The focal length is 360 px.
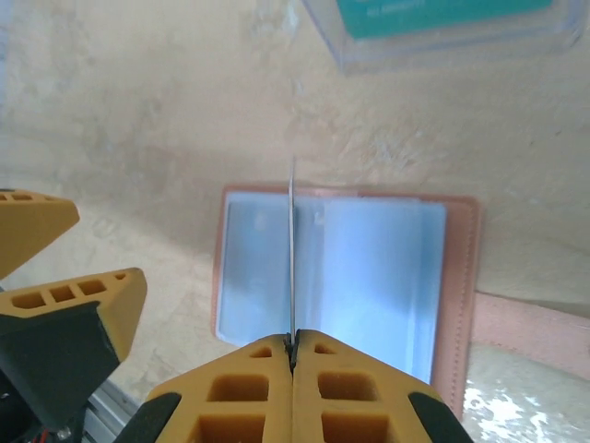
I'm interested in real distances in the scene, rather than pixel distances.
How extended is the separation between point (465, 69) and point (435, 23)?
1.03 inches

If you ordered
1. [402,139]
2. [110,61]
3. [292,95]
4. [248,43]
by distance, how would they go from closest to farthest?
1. [402,139]
2. [292,95]
3. [248,43]
4. [110,61]

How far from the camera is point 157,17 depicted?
1.013 ft

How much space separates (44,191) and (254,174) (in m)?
0.341

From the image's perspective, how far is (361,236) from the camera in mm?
182

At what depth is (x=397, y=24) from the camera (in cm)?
17.4

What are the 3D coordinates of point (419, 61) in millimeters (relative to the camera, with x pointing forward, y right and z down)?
(176, 62, -77)

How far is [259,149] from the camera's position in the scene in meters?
0.236

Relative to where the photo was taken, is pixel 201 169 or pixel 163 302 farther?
pixel 163 302

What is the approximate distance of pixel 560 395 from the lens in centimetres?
14.0

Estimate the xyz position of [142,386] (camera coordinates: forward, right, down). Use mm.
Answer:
(304, -127, 140)

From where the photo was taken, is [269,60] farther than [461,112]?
Yes

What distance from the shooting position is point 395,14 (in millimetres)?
170

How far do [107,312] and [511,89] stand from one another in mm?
193

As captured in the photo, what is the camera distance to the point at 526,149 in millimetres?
149

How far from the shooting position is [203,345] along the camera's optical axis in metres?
0.261

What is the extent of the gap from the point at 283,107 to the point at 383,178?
0.082 meters

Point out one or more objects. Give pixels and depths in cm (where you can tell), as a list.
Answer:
- teal card (434, 11)
- open wallet (341, 278): 18.9 cm
